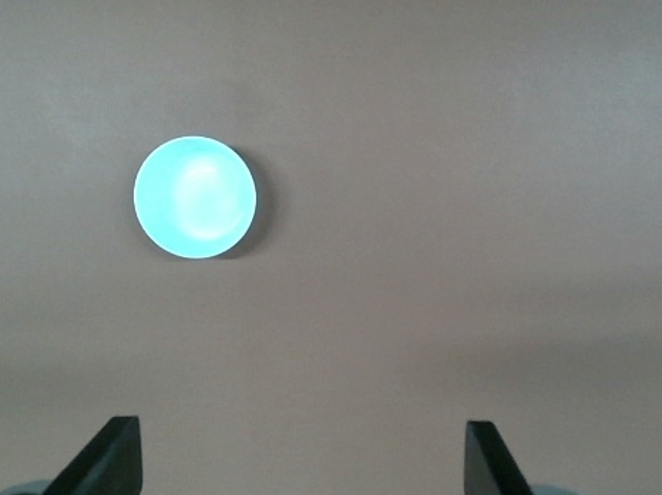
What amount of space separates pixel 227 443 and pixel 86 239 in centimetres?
27.1

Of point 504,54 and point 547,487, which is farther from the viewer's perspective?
point 547,487

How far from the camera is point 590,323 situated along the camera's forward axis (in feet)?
1.950

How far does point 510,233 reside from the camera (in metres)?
0.584

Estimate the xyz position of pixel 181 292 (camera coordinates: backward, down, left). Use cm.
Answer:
(-60.1, 4.8, 16.1)

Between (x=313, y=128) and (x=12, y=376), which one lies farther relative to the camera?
(x=12, y=376)

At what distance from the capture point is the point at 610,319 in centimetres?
59.3

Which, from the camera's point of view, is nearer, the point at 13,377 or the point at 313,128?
the point at 313,128

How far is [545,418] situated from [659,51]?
41.2 centimetres

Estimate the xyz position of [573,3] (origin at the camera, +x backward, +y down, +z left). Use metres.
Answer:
(-0.552, -0.253, -0.250)

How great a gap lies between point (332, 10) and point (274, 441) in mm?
469

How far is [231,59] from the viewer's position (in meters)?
0.568

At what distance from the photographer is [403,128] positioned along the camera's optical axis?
57.3 cm

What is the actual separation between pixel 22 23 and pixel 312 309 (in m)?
0.425

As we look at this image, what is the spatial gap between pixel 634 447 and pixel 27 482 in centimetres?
68.3

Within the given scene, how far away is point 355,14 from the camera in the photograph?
559 mm

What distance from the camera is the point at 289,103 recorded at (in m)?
0.572

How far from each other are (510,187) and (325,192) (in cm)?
19.6

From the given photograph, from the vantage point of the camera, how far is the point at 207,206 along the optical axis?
585 mm

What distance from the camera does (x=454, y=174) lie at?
578 mm

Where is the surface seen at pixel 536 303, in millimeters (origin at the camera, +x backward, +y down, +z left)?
(-593, 61, -223)
